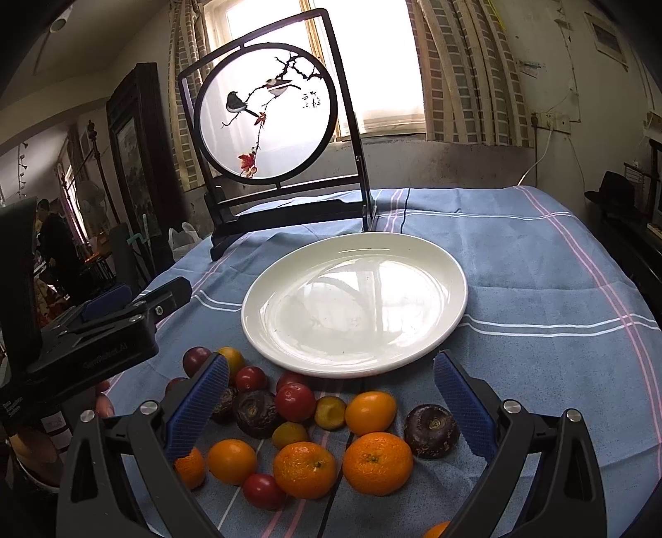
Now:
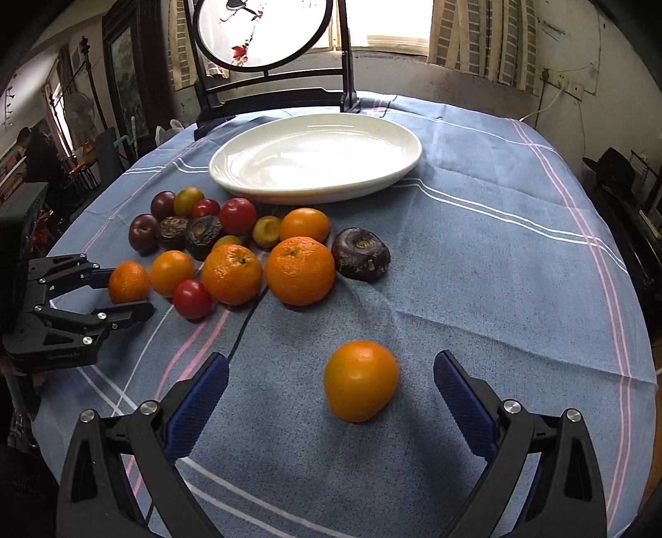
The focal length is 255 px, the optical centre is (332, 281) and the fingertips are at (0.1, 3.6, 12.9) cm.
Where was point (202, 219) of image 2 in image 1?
[251, 396]
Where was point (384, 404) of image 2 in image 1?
out of view
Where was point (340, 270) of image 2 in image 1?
[417, 455]
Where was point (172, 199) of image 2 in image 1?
[206, 356]
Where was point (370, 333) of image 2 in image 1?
[450, 505]
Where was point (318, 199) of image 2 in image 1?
[375, 371]
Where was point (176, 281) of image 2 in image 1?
[241, 475]
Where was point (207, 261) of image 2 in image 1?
[275, 460]
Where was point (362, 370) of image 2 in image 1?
out of view
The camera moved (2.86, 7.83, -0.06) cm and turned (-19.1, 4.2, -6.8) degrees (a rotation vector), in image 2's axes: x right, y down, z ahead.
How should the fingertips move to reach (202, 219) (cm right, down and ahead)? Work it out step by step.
Match in image 1: (251, 396)
Lens distortion: too large to triangulate
Depth ≈ 21.0 cm
Right of the camera ≈ -12.1 cm
Down from the camera ≈ -5.8 cm
From the fingertips = (right, down, depth) - fingertips = (-12.1, -5.8, 21.0) - (0.1, 3.6, 12.9) = (-12.2, -9.4, 8.1) cm
Would closing now pinch that exact spot? no
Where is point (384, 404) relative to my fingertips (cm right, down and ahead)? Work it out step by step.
Match in image 1: out of view, so can't triangulate
Depth ≈ 11.0 cm
Right of the camera ≈ 2.5 cm
Down from the camera ≈ 5.8 cm
From the fingertips = (right, down, depth) - fingertips = (2.5, 5.8, 11.0) - (0.1, 3.6, 12.9) = (2.4, 2.2, -1.9) cm
Would closing now pinch that exact spot? maybe
